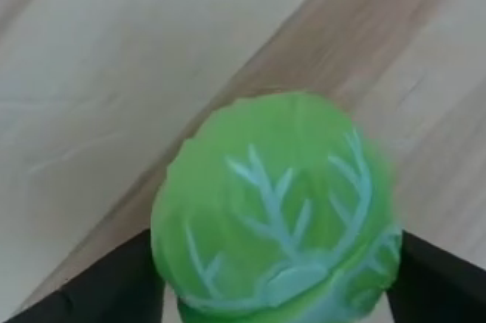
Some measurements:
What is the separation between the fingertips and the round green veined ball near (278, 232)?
3.1 centimeters in a straight line.
